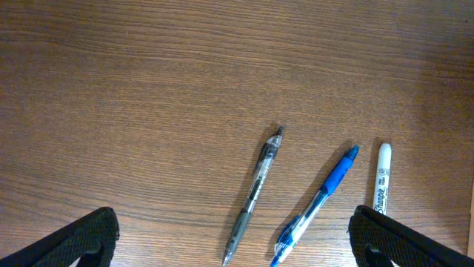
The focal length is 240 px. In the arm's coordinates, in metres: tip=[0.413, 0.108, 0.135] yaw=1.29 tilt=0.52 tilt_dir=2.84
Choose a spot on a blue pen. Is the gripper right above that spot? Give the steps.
Blue pen: at (318, 200)
Spot straight below the gripper: (233, 176)
Gap right in the image: about 0.082 m
Gap up in the image: about -0.021 m
Image right, in the arm's axes = (cos(yaw), sin(yaw)) = (cos(1.29), sin(1.29)) = (0.277, 0.961)
Image up, in the arm's axes = (-sin(yaw), cos(yaw)) = (-0.961, 0.277)
Move = gap right * image right + gap up * image up = 0.082 * (0.277, 0.961) + (-0.021) * (-0.961, 0.277) = (0.043, 0.073) m
Target = tip + move = (0.413, 0.108) + (0.043, 0.073) = (0.456, 0.181) m
Length of the move = sqrt(0.043^2 + 0.073^2) = 0.085 m
Lined up (within 0.02 m)? 0.085 >= 0.02, so no
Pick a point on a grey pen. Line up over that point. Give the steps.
Grey pen: at (255, 188)
Spot straight below the gripper: (233, 176)
Gap right in the image: about 0.020 m
Gap up in the image: about -0.010 m
Image right, in the arm's axes = (cos(yaw), sin(yaw)) = (cos(1.29), sin(1.29)) = (0.277, 0.961)
Image up, in the arm's axes = (-sin(yaw), cos(yaw)) = (-0.961, 0.277)
Move = gap right * image right + gap up * image up = 0.020 * (0.277, 0.961) + (-0.010) * (-0.961, 0.277) = (0.015, 0.016) m
Target = tip + move = (0.413, 0.108) + (0.015, 0.016) = (0.428, 0.124) m
Length of the move = sqrt(0.015^2 + 0.016^2) = 0.022 m
Lined up to begin with (within 0.02 m)? 0.022 >= 0.02, so no
